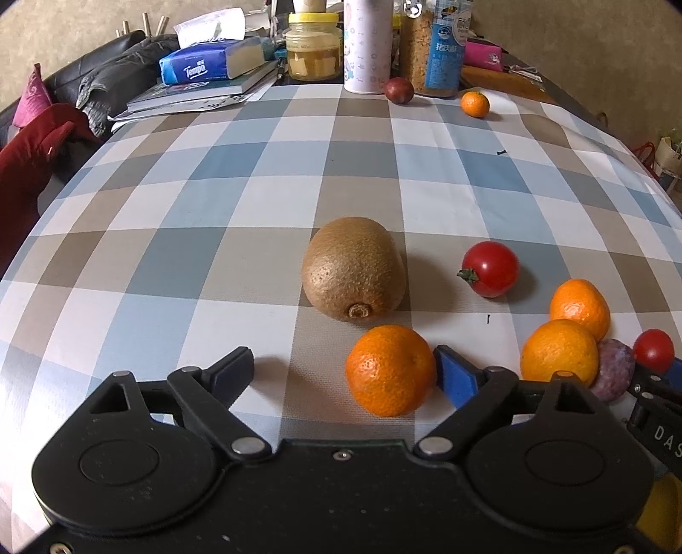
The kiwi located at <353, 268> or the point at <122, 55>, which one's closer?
the kiwi located at <353, 268>
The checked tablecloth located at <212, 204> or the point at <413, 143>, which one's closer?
the checked tablecloth located at <212, 204>
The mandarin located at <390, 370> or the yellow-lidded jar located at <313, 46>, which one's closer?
the mandarin
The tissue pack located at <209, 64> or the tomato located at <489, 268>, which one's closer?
the tomato
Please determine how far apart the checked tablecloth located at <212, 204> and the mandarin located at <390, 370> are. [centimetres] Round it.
19 centimetres
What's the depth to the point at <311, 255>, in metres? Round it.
0.15 metres
